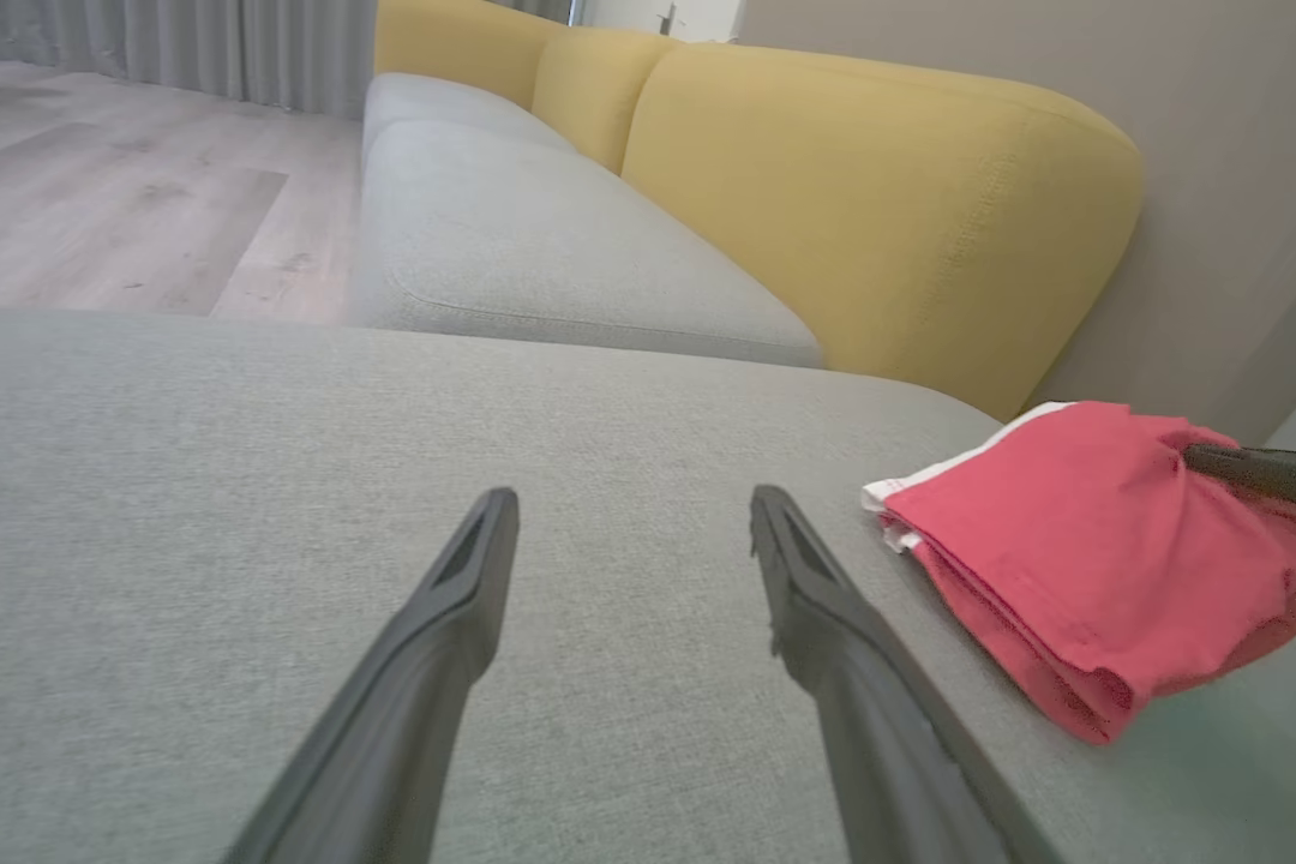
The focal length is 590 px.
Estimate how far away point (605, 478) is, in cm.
29.2
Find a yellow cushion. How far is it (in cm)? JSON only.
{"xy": [916, 193], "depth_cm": 69.7}
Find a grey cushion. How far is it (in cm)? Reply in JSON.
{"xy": [516, 247], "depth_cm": 65.6}
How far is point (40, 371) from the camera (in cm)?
25.8
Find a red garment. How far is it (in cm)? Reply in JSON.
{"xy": [1119, 568], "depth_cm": 24.5}
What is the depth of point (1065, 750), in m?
0.24
